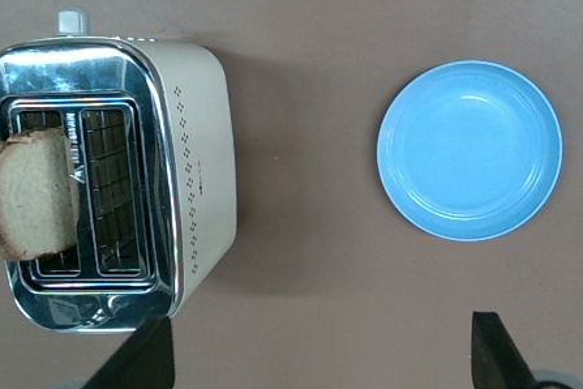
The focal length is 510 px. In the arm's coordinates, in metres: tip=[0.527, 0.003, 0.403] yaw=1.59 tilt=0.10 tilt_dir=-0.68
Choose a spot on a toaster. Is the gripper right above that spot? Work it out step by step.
Toaster: pixel (140, 103)
Going straight down, the gripper lands at: (373, 129)
Gap right in the picture ≈ -0.175 m
Gap up in the picture ≈ 0.050 m
Picture right, in the arm's axes = (cos(yaw), sin(yaw)) = (cos(1.59), sin(1.59)) = (-0.019, 1.000)
Picture up, in the arm's axes = (-sin(yaw), cos(yaw)) = (-1.000, -0.019)
Move = gap right × picture right + gap up × picture up = -0.175 × (-0.019, 1.000) + 0.050 × (-1.000, -0.019) = (-0.047, -0.176) m
Target = tip + move = (0.527, 0.003) + (-0.047, -0.176) = (0.480, -0.173) m
Distance to move = √((-0.047)² + (-0.176)²) = 0.182 m
Lined up (within 0.02 m)? 0.182 ≥ 0.02, so no
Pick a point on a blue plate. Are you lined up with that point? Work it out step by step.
Blue plate: pixel (471, 136)
Going straight down, the gripper lands at: (373, 129)
Gap right in the picture ≈ 0.108 m
Gap up in the picture ≈ -0.007 m
Picture right, in the arm's axes = (cos(yaw), sin(yaw)) = (cos(1.59), sin(1.59)) = (-0.019, 1.000)
Picture up, in the arm's axes = (-sin(yaw), cos(yaw)) = (-1.000, -0.019)
Move = gap right × picture right + gap up × picture up = 0.108 × (-0.019, 1.000) + (-0.007) × (-1.000, -0.019) = (0.005, 0.108) m
Target = tip + move = (0.527, 0.003) + (0.005, 0.108) = (0.532, 0.111) m
Distance to move = √(0.005² + 0.108²) = 0.108 m
Lined up (within 0.02 m)? 0.108 ≥ 0.02, so no
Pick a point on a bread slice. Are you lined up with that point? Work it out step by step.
Bread slice: pixel (24, 191)
Going straight down, the gripper lands at: (373, 129)
Gap right in the picture ≈ -0.259 m
Gap up in the picture ≈ -0.013 m
Picture right, in the arm's axes = (cos(yaw), sin(yaw)) = (cos(1.59), sin(1.59)) = (-0.019, 1.000)
Picture up, in the arm's axes = (-sin(yaw), cos(yaw)) = (-1.000, -0.019)
Move = gap right × picture right + gap up × picture up = -0.259 × (-0.019, 1.000) + (-0.013) × (-1.000, -0.019) = (0.018, -0.259) m
Target = tip + move = (0.527, 0.003) + (0.018, -0.259) = (0.545, -0.256) m
Distance to move = √(0.018² + (-0.259)²) = 0.260 m
Lined up (within 0.02 m)? 0.260 ≥ 0.02, so no
